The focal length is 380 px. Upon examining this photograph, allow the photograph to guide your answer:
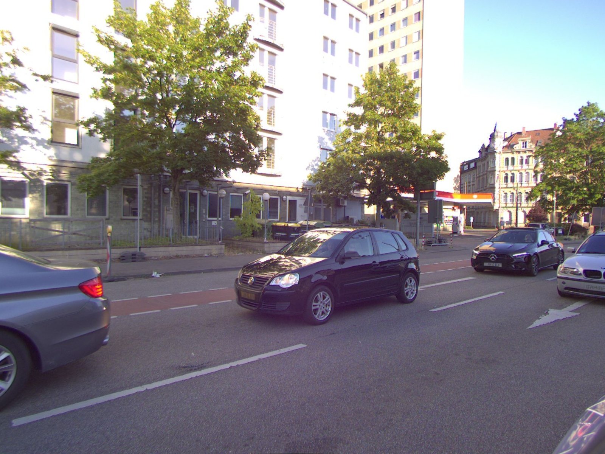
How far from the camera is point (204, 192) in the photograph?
21.7 meters

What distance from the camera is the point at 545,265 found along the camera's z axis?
473 inches

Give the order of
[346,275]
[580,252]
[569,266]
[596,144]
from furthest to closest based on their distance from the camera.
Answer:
[596,144]
[580,252]
[569,266]
[346,275]

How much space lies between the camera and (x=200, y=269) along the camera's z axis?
40.4 feet

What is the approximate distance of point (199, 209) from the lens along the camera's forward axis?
21.8 metres

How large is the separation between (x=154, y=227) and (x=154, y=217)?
0.52 m

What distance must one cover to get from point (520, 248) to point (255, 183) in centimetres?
1649

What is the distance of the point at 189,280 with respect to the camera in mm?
10111

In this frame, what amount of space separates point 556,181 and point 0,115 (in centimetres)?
6348

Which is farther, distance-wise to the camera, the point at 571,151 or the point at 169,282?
the point at 571,151

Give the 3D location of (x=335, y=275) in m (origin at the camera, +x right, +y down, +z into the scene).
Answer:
(0.52, 0.72, 5.85)

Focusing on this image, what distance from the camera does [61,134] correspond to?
19.4 metres

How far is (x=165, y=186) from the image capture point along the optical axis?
2015 cm

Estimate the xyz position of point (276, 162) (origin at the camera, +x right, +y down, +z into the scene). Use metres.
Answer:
(-1.80, -4.20, 25.49)

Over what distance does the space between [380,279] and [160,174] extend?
1639 centimetres

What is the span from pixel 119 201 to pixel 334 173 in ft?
43.0

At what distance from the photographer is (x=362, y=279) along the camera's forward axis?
6.38 meters

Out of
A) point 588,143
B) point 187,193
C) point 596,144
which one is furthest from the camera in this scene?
point 588,143

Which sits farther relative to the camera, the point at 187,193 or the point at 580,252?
the point at 187,193

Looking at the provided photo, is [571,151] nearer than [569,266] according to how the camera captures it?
No

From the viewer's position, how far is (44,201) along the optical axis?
54.2 feet

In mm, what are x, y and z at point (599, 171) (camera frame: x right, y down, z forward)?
(35487, -6352, 45224)

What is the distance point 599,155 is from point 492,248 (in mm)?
50444
